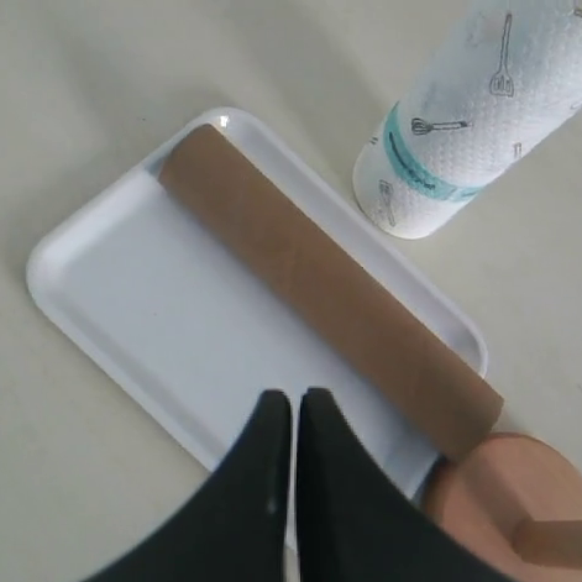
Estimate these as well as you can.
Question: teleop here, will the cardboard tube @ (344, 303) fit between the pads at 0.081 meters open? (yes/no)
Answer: yes

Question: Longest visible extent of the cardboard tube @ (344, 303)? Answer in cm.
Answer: 25.5 centimeters

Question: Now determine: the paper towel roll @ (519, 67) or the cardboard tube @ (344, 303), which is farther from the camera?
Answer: the cardboard tube

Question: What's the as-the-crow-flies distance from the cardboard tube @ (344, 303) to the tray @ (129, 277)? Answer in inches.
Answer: 5.2 inches

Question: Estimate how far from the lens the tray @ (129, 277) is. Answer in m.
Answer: 0.373 meters

